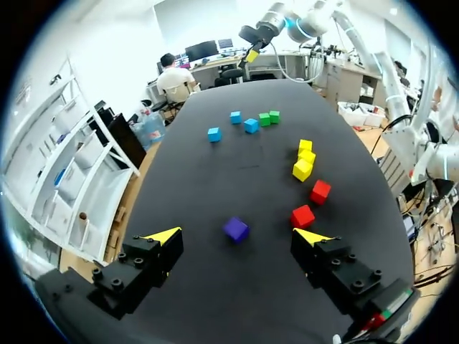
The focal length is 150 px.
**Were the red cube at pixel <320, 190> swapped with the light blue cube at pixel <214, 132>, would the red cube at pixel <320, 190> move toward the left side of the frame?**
yes

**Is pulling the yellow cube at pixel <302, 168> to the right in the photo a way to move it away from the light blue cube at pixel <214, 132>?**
yes

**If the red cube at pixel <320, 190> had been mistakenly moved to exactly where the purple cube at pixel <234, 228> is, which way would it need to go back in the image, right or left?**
right

